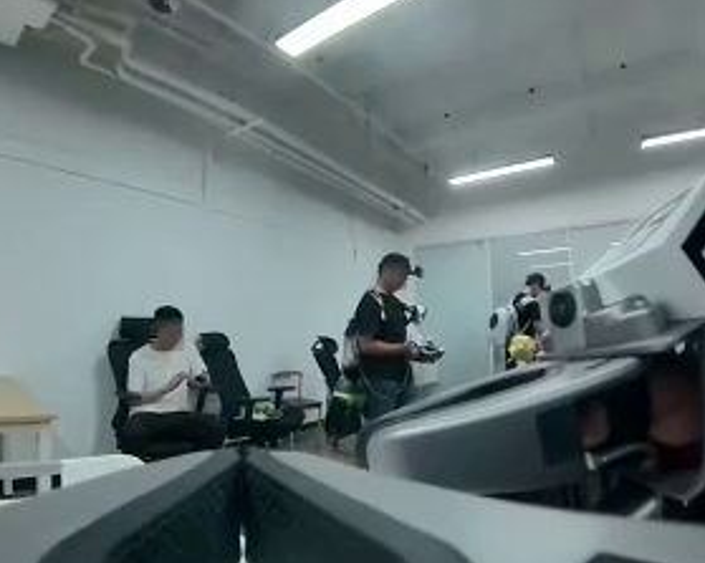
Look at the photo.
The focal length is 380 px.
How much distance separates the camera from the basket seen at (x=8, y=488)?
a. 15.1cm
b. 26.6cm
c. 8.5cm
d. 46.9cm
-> b
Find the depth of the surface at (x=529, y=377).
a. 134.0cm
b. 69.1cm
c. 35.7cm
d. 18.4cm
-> d
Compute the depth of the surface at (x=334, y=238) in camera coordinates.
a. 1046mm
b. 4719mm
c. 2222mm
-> b
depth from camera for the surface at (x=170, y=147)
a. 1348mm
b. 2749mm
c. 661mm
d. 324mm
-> b
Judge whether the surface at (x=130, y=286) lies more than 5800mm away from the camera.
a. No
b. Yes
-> a
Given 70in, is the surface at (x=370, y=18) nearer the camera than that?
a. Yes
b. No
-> b
